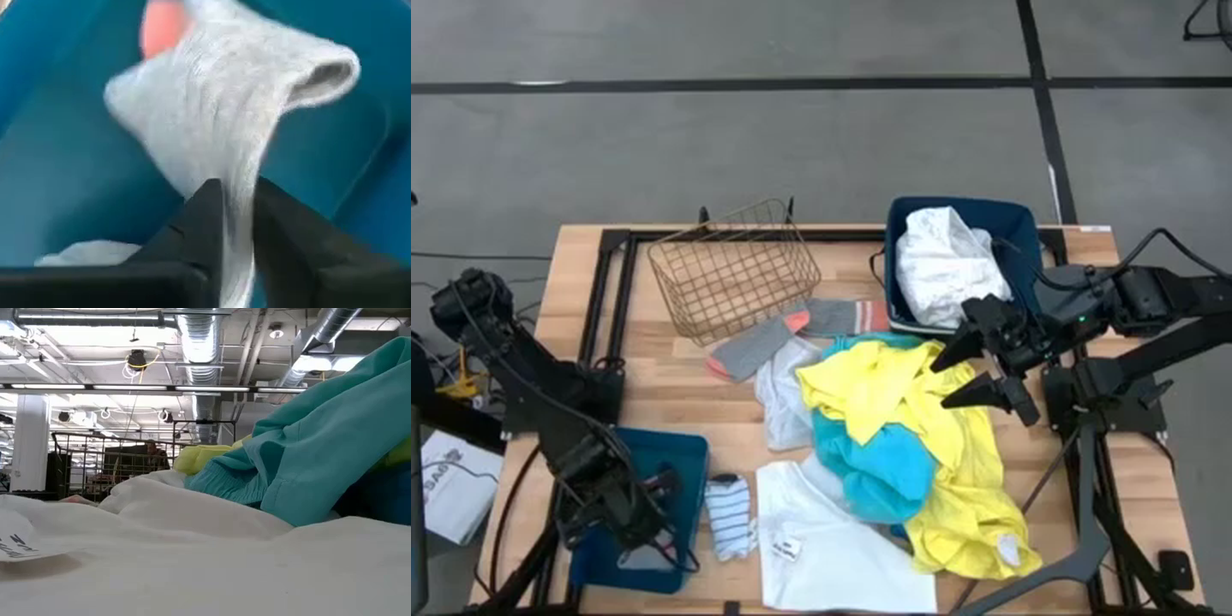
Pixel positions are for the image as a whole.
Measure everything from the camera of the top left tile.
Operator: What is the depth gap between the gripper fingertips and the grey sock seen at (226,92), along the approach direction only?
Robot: About 0.5 inches, forward only.
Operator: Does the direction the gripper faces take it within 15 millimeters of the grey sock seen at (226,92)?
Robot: No
